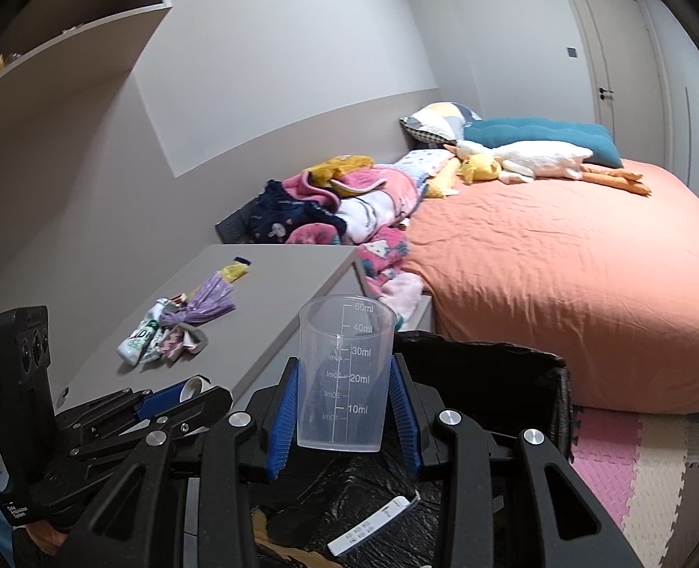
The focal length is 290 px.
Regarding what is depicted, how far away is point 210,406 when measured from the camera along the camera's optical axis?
14.5cm

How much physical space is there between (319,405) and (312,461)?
13.34 inches

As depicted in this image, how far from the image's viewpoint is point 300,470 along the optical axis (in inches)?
13.43

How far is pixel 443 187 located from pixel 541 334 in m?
0.83

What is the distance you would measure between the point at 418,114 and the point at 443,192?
2.739ft

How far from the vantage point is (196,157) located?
2.153 ft

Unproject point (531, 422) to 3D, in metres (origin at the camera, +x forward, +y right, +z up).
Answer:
(0.274, 0.228, -0.170)

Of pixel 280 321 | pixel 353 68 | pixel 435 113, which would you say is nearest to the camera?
pixel 280 321

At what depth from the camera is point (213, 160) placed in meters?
0.70

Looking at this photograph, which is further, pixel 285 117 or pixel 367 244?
pixel 285 117

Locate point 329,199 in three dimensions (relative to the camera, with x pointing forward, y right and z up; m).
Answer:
(0.719, -0.052, 0.219)

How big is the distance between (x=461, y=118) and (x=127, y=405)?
2.09m

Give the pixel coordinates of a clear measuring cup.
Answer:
[339, 417]

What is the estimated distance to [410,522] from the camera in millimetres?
327

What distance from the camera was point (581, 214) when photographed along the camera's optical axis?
0.79 meters

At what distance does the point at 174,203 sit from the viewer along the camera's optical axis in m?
0.63

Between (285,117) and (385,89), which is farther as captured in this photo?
(385,89)

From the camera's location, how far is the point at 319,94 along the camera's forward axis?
1006 millimetres
